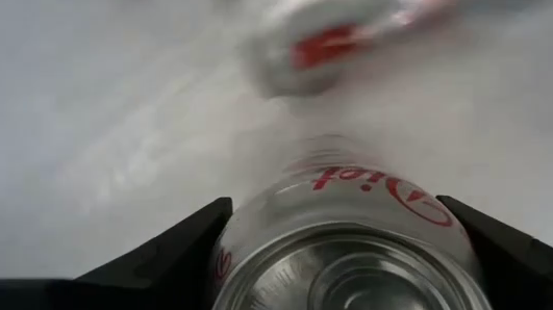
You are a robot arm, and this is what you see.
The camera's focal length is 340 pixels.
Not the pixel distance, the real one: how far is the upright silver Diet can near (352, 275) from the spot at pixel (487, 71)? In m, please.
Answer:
0.146
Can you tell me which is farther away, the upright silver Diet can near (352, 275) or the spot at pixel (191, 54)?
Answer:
spot at pixel (191, 54)
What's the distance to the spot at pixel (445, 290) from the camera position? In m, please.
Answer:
0.064
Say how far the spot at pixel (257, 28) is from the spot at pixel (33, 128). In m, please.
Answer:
0.137
